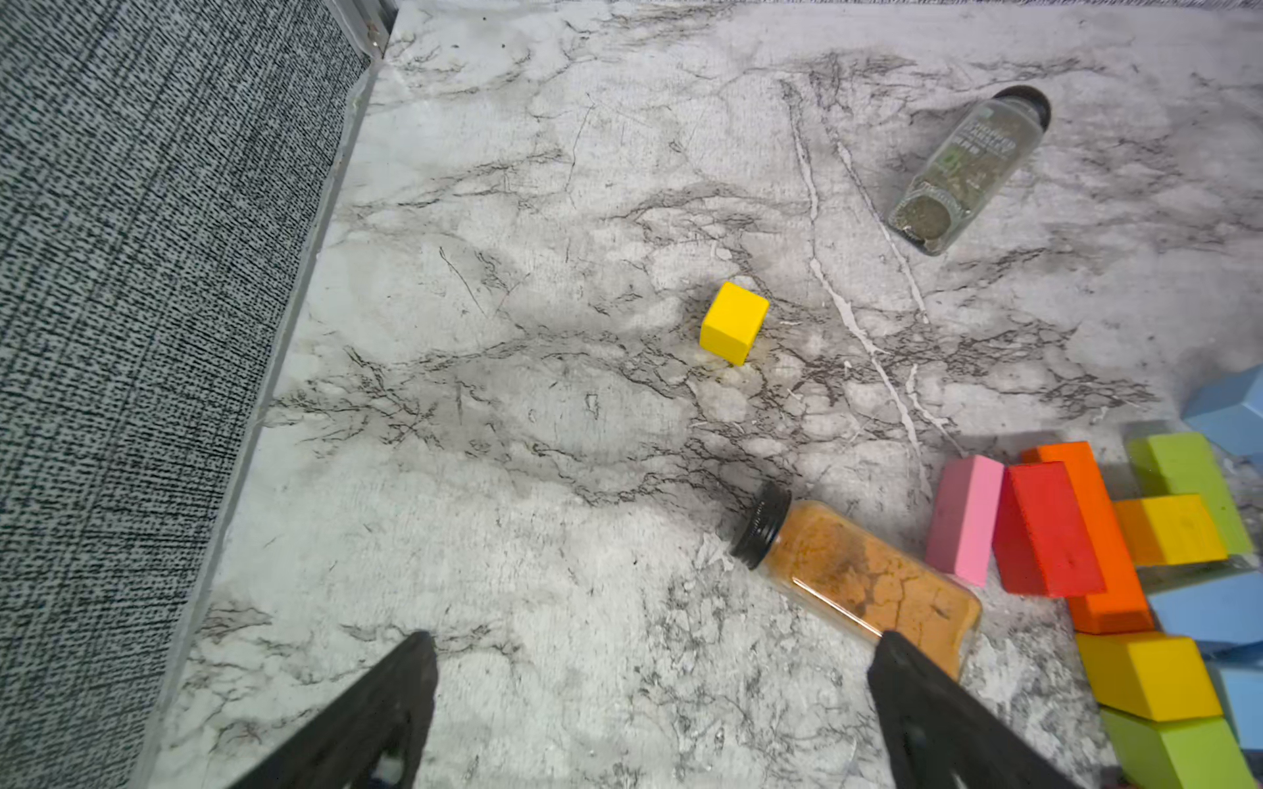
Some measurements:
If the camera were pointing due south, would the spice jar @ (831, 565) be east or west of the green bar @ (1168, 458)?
east

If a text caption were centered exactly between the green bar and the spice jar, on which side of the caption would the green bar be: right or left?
right

